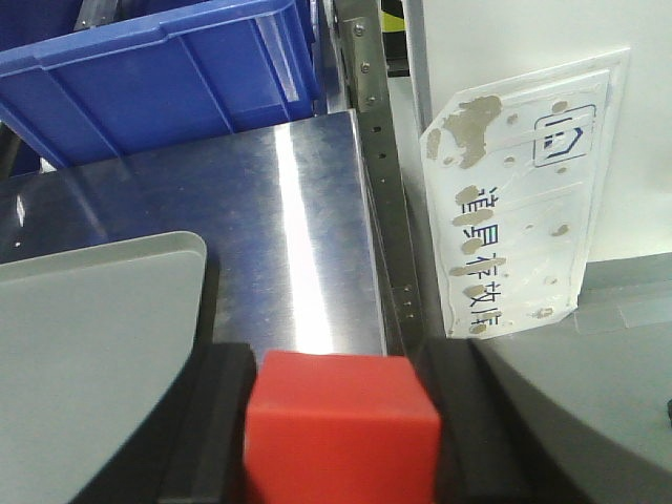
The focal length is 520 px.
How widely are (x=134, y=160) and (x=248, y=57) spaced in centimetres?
17.8

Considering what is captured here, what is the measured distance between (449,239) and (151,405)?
71.1 centimetres

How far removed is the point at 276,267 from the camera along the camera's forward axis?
426mm

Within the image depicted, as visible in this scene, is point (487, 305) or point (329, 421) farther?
point (487, 305)

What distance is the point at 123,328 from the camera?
410 mm

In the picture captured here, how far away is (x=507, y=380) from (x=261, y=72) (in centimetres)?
48.4

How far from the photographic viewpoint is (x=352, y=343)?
1.199 ft

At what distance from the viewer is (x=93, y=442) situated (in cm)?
35.1

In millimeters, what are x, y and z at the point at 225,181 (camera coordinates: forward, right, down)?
(516, -112, -49)

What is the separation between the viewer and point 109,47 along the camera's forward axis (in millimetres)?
489

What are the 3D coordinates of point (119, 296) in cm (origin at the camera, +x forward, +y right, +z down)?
(43.4, -18.2, 5.5)

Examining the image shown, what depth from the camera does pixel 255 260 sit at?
1.427 ft

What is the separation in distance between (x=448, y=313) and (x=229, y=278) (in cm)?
79.0

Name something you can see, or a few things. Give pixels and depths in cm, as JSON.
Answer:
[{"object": "red block", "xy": [337, 404], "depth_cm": 8.9}]

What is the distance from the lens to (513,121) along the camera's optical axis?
2.677 ft

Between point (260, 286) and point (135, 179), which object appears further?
point (135, 179)

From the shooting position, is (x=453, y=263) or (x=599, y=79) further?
(x=453, y=263)

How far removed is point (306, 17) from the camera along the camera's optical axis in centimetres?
59.9
